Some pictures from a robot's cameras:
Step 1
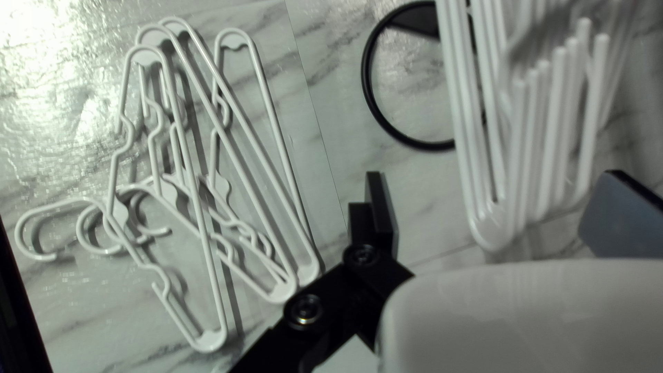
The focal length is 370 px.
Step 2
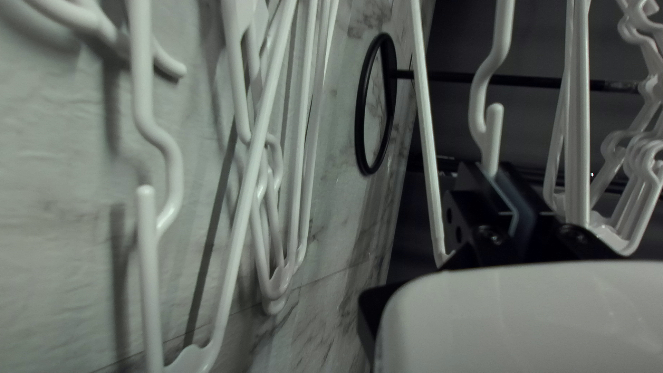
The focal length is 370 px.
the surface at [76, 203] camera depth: 10 cm
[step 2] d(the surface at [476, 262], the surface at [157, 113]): 11 cm
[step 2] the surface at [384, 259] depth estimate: 69 cm
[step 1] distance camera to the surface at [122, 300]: 36 cm
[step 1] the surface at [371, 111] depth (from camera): 40 cm
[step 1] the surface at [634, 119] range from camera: 45 cm
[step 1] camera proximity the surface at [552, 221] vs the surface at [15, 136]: the surface at [15, 136]
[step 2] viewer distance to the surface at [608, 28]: 78 cm
